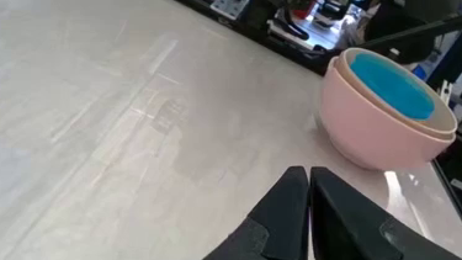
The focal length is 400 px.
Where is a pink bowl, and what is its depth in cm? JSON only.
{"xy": [372, 138], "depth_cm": 47.2}
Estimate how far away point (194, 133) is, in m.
0.415
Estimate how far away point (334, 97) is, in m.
0.495
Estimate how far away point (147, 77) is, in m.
0.463
